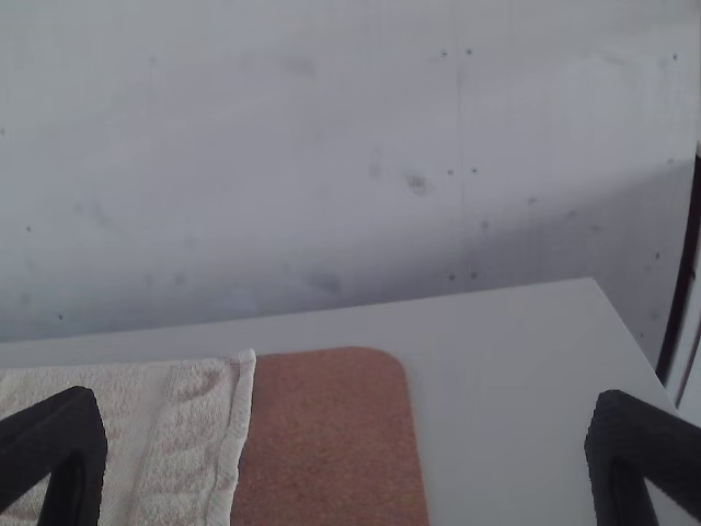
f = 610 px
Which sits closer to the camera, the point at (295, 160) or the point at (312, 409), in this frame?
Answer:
The point at (312, 409)
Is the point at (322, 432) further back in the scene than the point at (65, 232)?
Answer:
No
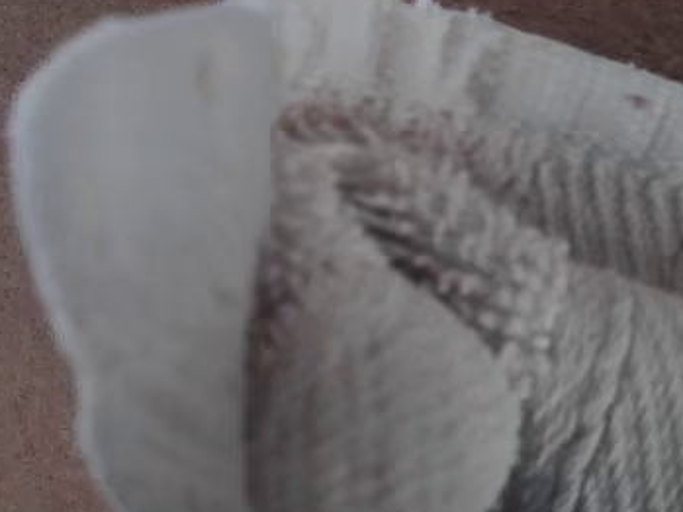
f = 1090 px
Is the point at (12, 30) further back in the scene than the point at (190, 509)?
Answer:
Yes
